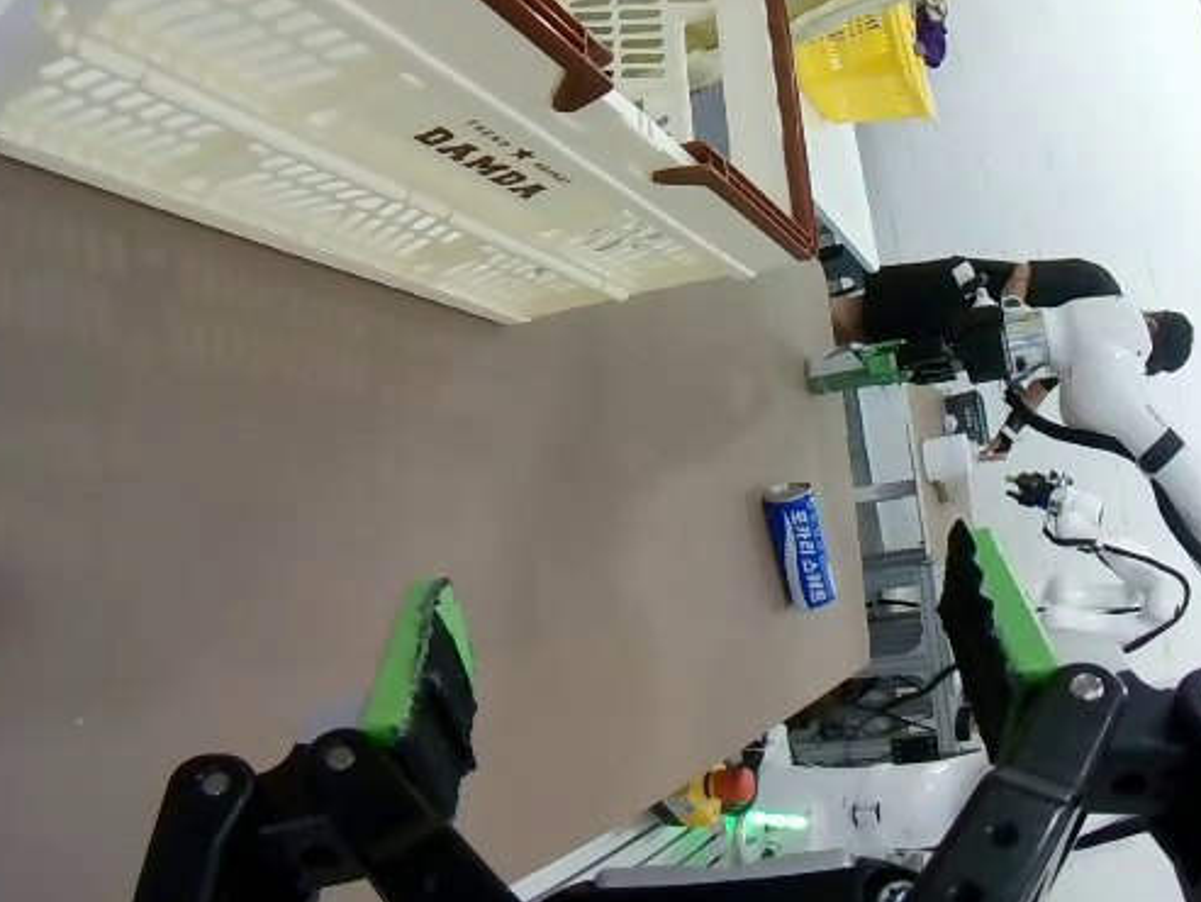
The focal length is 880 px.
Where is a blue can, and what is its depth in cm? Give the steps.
Location: (788, 503)
Endpoints: (785, 486), (814, 607)
Span in pixels = √((814 - 785)² + (607 - 486)²) = 124 px
Physical span ≈ 13.7 cm
Depth = focal length · physical span / span in pixels = 880 · 13.7 / 124 = 97.2 cm
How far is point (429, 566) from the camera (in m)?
0.443
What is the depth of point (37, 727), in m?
0.223
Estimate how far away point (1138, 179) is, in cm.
428.3
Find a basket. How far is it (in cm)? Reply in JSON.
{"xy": [349, 3], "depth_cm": 22.0}
